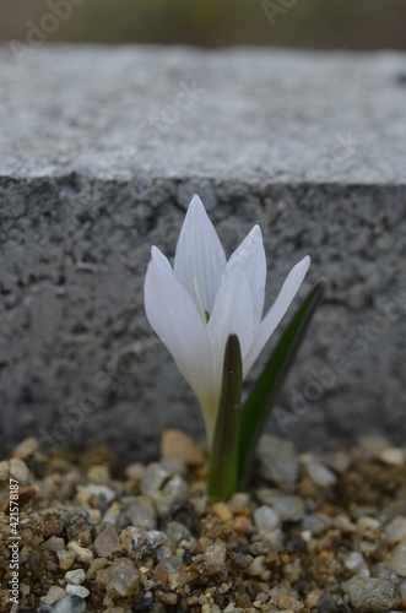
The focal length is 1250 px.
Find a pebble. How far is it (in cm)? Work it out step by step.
Location: (279, 461)
Endpoints: (265, 434), (292, 489)
Size in the image = √((292 − 265)² + (489 − 434)²) = 61 px
Real size ≈ 1.3 cm
Depth = focal length × real size / size in the image = 1250 × 1.3 / 61 = 26.6 cm
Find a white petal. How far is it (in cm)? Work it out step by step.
Location: (179, 327)
Endpoints: (153, 249), (211, 406)
Size in the image = √((211 − 153)² + (406 − 249)²) = 167 px
Real size ≈ 2.9 cm
Depth = focal length × real size / size in the image = 1250 × 2.9 / 167 = 21.7 cm
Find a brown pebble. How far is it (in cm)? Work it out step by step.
Location: (180, 448)
Endpoints: (162, 435), (203, 461)
Size in the image = √((203 − 162)² + (461 − 435)²) = 49 px
Real size ≈ 1.0 cm
Depth = focal length × real size / size in the image = 1250 × 1.0 / 49 = 25.5 cm
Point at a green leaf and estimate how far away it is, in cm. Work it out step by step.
Location: (272, 380)
Endpoints: (241, 476), (321, 280)
Size in the image = √((321 − 241)² + (476 − 280)²) = 212 px
Real size ≈ 4.1 cm
Depth = focal length × real size / size in the image = 1250 × 4.1 / 212 = 24.2 cm
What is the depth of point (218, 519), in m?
0.237
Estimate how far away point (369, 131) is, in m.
0.285
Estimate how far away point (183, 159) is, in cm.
26.1
